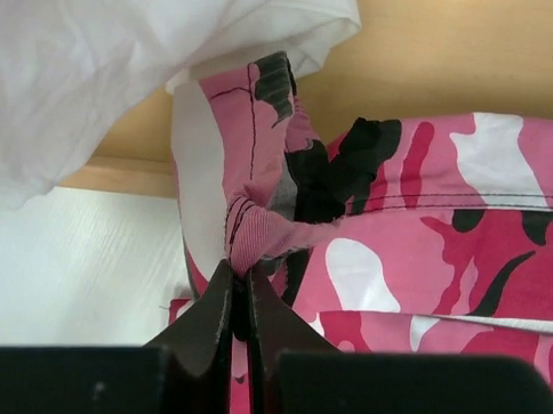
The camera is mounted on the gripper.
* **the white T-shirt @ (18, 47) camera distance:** 14.9 cm
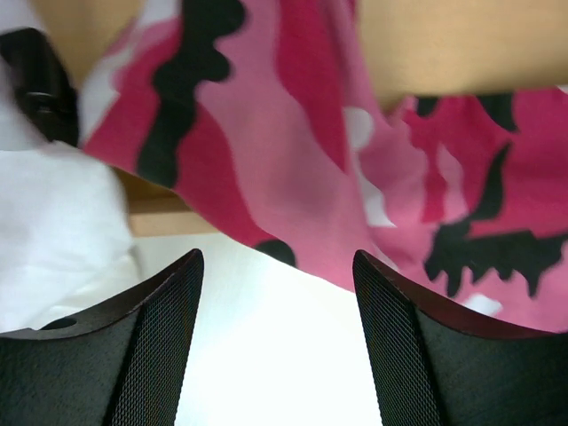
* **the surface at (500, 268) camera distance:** 25.5 cm
